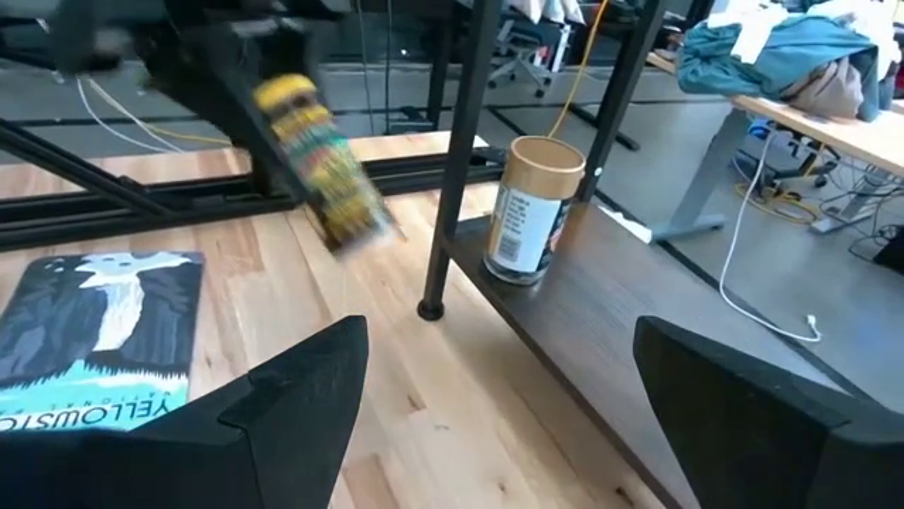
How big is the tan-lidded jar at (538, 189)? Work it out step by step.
Actual size ≈ 12.2 cm
Edges: (514, 283), (552, 138)
Apparent size = √((552 − 514)² + (283 − 138)²) = 150 px
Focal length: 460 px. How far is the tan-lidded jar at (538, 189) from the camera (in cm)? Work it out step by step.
Distance from the camera = focal length × actual size / apparent size = 460 × 12.2 / 150 = 37.4 cm
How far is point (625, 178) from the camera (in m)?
2.714
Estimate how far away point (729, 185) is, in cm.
289.5
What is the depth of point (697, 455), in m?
0.083
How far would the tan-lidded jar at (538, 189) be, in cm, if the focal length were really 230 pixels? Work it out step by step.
Distance from the camera = focal length × actual size / apparent size = 230 × 12.2 / 150 = 18.7 cm
